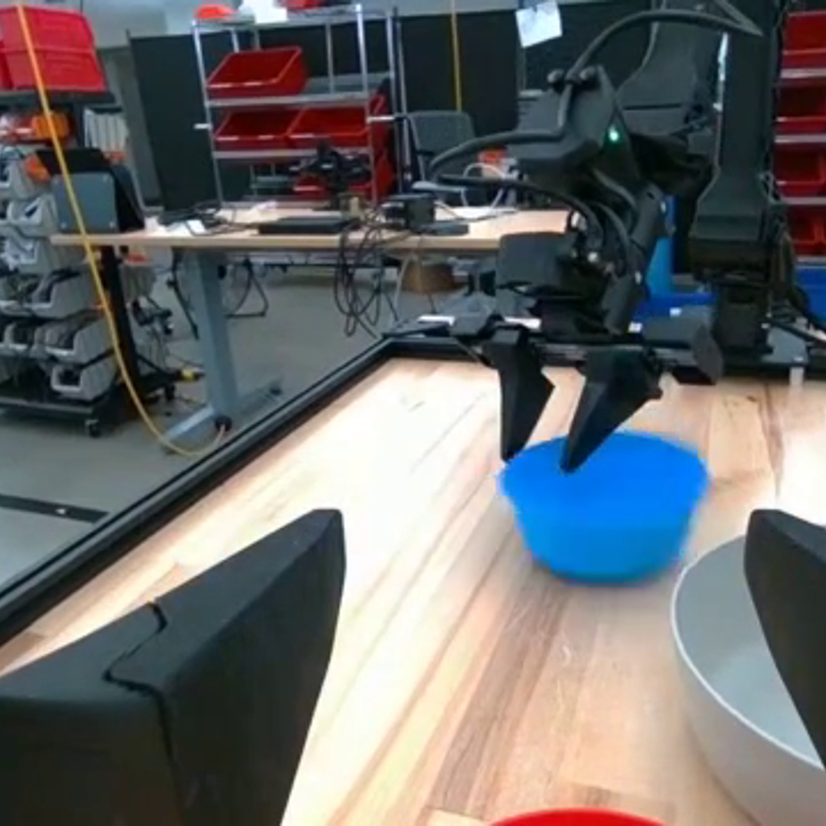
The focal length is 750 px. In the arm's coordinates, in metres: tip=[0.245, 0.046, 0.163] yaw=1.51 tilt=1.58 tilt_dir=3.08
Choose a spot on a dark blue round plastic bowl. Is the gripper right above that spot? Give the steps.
Dark blue round plastic bowl: at (632, 471)
Where the gripper would land: below the picture
Error right in the picture ≈ 0.079 m
Error up in the picture ≈ 0.331 m
Picture right, in the arm's axes = (cos(yaw), sin(yaw)) = (cos(1.51), sin(1.51)) = (0.061, 0.998)
Picture up, in the arm's axes = (-sin(yaw), cos(yaw)) = (-0.998, 0.061)
Move = error right × picture right + error up × picture up = 0.079 × (0.061, 0.998) + 0.331 × (-0.998, 0.061) = (-0.326, 0.099) m
Target = tip + move = (0.245, 0.046) + (-0.326, 0.099) = (-0.081, 0.145) m
Distance to move = √((-0.326)² + 0.099²) = 0.341 m
Lined up (within 0.02 m)? 0.341 ≥ 0.02, so no
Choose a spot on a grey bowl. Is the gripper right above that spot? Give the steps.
Grey bowl: at (749, 733)
Where the gripper would land: below the picture
Error right in the picture ≈ 0.073 m
Error up in the picture ≈ 0.095 m
Picture right, in the arm's axes = (cos(yaw), sin(yaw)) = (cos(1.51), sin(1.51)) = (0.061, 0.998)
Picture up, in the arm's axes = (-sin(yaw), cos(yaw)) = (-0.998, 0.061)
Move = error right × picture right + error up × picture up = 0.073 × (0.061, 0.998) + 0.095 × (-0.998, 0.061) = (-0.090, 0.079) m
Target = tip + move = (0.245, 0.046) + (-0.090, 0.079) = (0.155, 0.125) m
Distance to move = √((-0.090)² + 0.079²) = 0.120 m
Lined up (within 0.02 m)? 0.120 ≥ 0.02, so no
